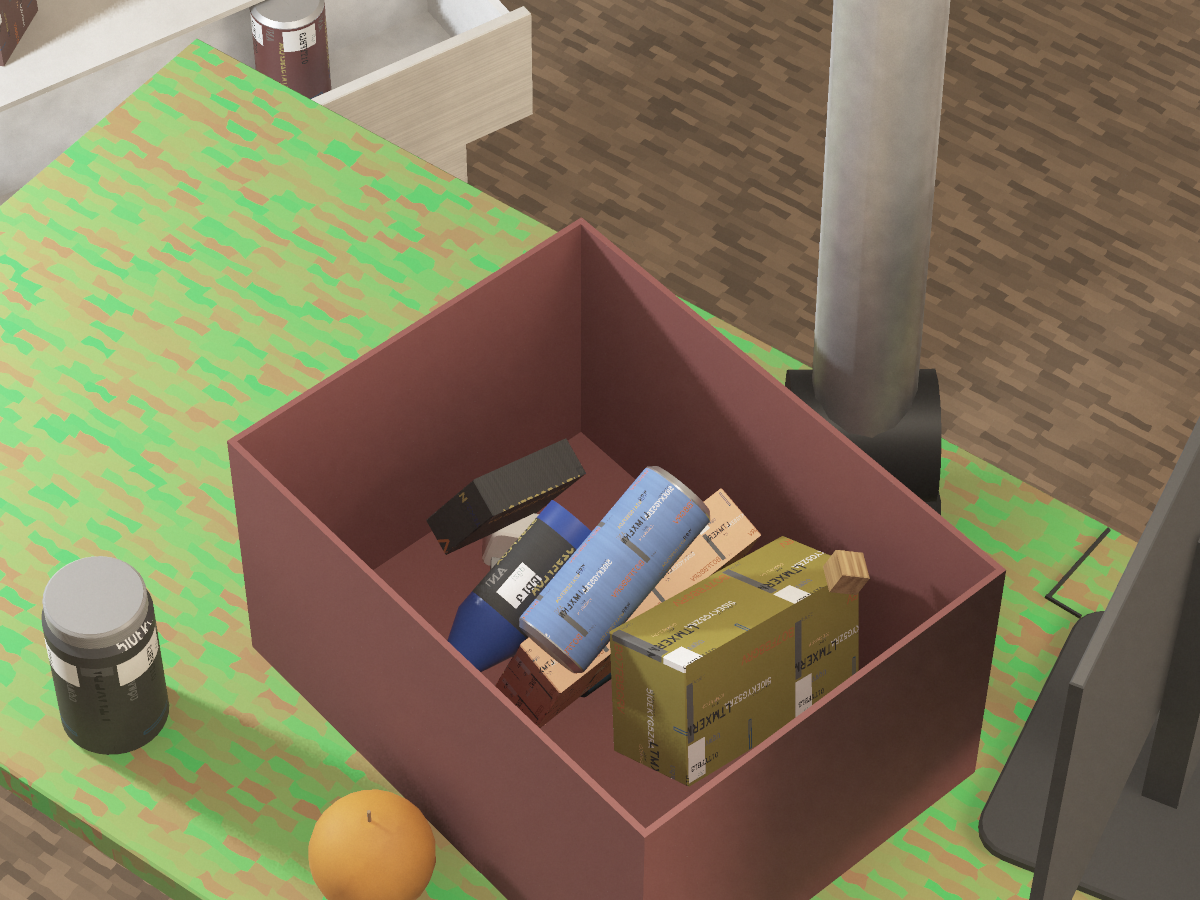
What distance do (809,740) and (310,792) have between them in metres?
0.383

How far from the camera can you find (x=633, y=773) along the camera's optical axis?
227.6cm

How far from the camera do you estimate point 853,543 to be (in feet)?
7.341

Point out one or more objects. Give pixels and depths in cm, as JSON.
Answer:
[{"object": "box", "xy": [505, 496], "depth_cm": 226.1}]

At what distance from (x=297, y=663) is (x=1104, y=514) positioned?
1399mm

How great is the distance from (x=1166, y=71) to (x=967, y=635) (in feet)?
6.247

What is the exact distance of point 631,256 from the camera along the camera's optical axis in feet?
12.199

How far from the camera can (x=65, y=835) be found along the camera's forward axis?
10.611 ft

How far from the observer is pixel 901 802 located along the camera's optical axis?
222.4 centimetres

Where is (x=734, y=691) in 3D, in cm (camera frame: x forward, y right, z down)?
(214.2, 8.4, 15.2)

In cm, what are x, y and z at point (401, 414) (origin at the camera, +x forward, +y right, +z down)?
(229.0, -13.3, -2.4)

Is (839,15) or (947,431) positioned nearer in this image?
(839,15)

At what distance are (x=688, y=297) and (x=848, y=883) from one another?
1524mm

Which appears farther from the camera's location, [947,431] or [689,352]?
[947,431]

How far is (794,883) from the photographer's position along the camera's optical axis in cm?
218.3

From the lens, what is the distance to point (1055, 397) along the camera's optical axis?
3.591 m

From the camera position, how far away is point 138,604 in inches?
86.65

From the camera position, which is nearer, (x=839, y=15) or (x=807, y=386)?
(x=839, y=15)
